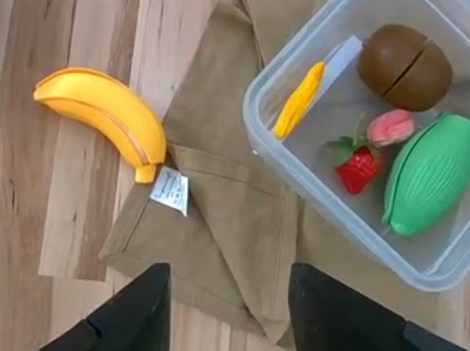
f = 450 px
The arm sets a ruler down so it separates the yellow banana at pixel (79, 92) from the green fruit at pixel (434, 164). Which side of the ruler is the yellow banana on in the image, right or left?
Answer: left
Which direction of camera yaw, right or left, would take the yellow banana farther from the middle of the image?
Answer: right
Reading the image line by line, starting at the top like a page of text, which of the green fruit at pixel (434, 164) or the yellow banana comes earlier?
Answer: the yellow banana
